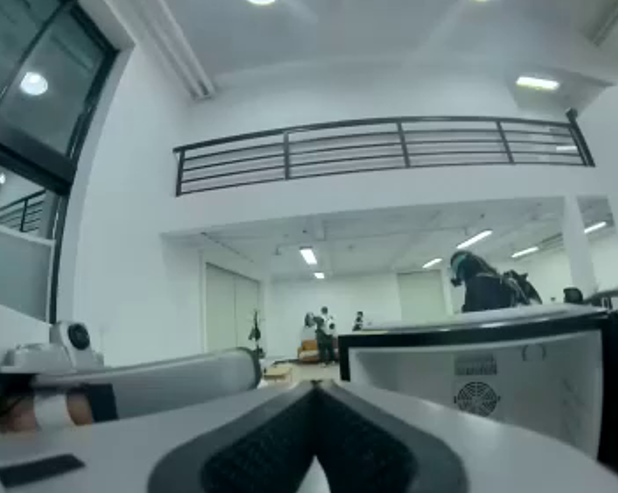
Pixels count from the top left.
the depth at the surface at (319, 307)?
Close to 7.38 m.
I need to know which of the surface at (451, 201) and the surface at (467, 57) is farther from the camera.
That would be the surface at (467, 57).
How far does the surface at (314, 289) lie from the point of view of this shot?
Roughly 7.54 m.
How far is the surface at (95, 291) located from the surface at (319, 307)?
Approximately 5.89 m.
